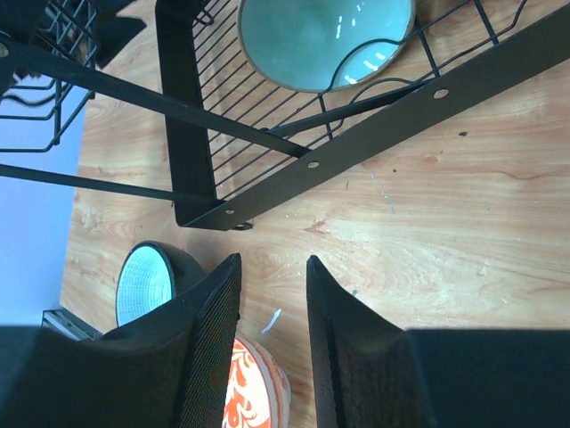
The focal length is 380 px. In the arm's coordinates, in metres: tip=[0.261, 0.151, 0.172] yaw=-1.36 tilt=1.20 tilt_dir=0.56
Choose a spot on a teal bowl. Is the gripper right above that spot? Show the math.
Teal bowl: at (301, 35)
Spot straight below the gripper: (431, 273)
Offset right in the image ≈ -0.067 m
Offset up in the image ≈ 0.184 m
Image right, in the arm's axes = (cos(yaw), sin(yaw)) = (cos(-1.36), sin(-1.36)) = (0.209, -0.978)
Image up, in the arm's axes = (-sin(yaw), cos(yaw)) = (0.978, 0.209)
Move = offset right · image right + offset up · image up = -0.067 · (0.209, -0.978) + 0.184 · (0.978, 0.209) = (0.166, 0.104) m
New position = tip + move = (0.261, 0.151) + (0.166, 0.104) = (0.427, 0.255) m
Distance to move = √(0.166² + 0.104²) = 0.196 m
Lined up (within 0.02 m)? 0.196 ≥ 0.02, so no
